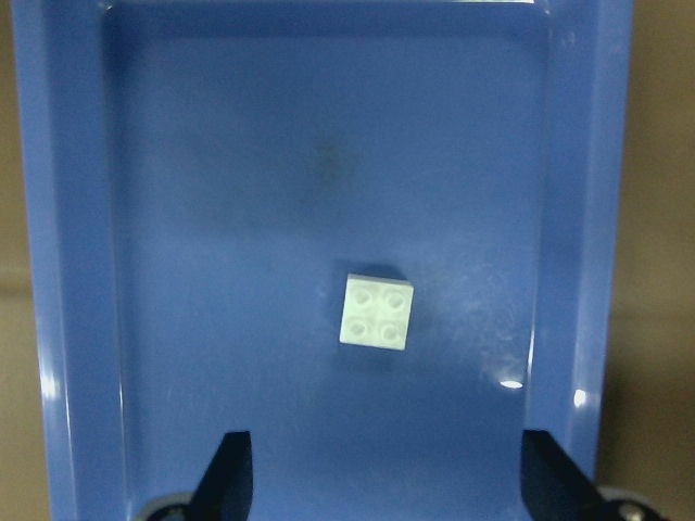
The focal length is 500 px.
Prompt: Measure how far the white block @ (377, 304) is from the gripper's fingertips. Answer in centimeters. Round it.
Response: 10

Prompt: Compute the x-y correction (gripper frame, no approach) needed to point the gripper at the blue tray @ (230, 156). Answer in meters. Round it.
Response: 0.07 to the left, 0.10 up

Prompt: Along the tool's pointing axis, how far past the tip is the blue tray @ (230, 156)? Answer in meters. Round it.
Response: 0.11

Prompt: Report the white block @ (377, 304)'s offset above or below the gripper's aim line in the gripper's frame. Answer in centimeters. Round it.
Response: 3 up

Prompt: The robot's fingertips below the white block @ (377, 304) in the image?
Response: yes

